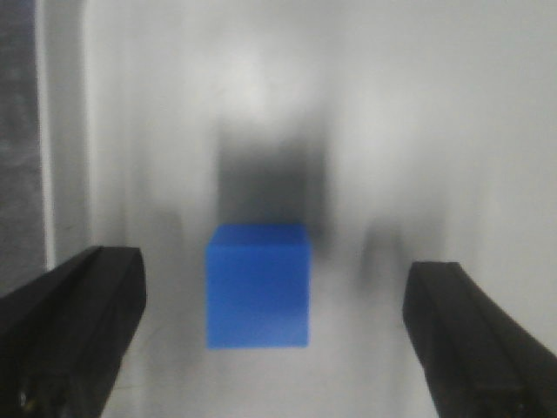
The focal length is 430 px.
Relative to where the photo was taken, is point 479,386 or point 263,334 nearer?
point 479,386

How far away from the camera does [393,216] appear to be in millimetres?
177

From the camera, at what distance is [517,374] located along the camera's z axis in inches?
2.97

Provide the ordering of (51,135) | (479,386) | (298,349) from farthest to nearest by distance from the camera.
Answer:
(298,349) > (51,135) > (479,386)

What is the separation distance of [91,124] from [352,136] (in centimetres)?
10.2

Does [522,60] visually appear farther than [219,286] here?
Yes

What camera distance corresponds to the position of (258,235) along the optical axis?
155 mm

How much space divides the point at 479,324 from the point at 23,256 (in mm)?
167

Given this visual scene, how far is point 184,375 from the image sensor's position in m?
0.18

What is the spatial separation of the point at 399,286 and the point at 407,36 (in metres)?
0.10

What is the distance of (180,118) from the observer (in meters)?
0.17

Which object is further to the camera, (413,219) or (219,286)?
(413,219)

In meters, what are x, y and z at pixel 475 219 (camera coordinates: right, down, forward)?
(0.085, 0.013, 0.179)

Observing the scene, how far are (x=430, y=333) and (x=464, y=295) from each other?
0.039 feet

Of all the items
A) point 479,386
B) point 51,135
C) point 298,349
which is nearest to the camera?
point 479,386

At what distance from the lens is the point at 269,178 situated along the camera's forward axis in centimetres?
17.3

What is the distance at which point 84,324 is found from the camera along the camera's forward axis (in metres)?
0.09

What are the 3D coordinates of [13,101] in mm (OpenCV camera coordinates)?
(-98, -34, 168)

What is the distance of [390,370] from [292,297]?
0.08m

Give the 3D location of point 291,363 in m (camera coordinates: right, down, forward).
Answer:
(0.010, 0.075, 0.185)

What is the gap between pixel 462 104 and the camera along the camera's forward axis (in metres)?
0.17

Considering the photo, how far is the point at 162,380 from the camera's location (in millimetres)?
183
